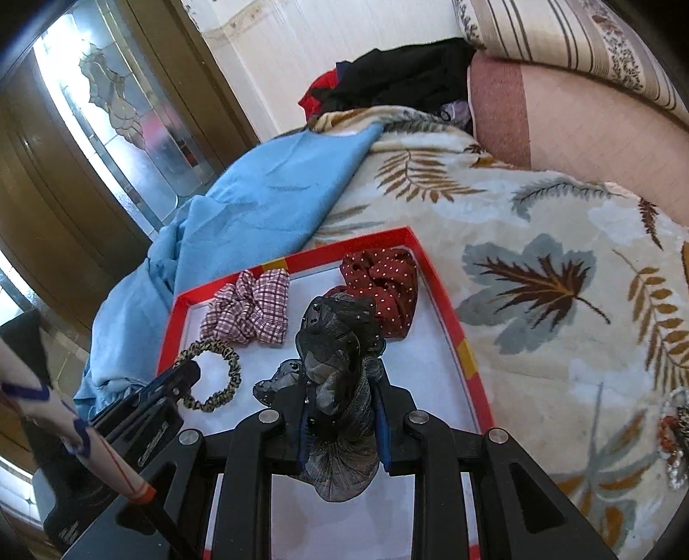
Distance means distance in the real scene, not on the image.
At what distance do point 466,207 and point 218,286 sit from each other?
0.296m

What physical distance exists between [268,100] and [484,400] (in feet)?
3.860

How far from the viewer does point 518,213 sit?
24.2 centimetres

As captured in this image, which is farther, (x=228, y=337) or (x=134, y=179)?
(x=134, y=179)

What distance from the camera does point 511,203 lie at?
25.6cm

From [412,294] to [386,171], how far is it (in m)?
0.245

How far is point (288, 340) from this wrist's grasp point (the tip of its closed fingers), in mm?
102

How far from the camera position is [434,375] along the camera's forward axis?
0.173 m

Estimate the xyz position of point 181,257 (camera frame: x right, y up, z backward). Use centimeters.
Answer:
(-22.7, 5.7, -33.0)

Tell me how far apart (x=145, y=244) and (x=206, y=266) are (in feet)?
2.098

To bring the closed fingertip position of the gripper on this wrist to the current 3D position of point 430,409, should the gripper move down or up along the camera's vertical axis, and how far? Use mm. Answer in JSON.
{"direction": "down", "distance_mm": 39}

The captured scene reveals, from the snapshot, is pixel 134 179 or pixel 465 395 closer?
pixel 465 395

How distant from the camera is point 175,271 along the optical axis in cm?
32.4

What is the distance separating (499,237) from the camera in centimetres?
23.2

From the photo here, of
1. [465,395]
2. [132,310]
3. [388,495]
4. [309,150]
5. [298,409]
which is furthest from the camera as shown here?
[309,150]

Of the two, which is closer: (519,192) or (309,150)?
(519,192)

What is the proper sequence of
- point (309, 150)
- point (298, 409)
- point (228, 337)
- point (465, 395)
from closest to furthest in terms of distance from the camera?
point (298, 409) → point (465, 395) → point (228, 337) → point (309, 150)

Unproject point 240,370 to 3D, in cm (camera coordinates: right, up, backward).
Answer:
(-8.7, -6.4, -21.5)

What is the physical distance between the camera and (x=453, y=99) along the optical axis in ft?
1.228

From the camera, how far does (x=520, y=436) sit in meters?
0.127

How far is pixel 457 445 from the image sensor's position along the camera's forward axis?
2.56 inches

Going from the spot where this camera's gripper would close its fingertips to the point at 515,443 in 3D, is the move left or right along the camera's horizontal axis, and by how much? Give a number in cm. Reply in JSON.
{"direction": "right", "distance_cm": 5.0}

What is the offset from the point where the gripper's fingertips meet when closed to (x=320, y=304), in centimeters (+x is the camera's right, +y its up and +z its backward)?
(-1.1, 3.3, -0.1)

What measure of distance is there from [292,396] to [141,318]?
29.1 cm

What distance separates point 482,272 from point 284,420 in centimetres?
21.3

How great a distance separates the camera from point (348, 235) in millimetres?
298

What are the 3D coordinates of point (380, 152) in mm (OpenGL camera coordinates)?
(67, 239, -388)
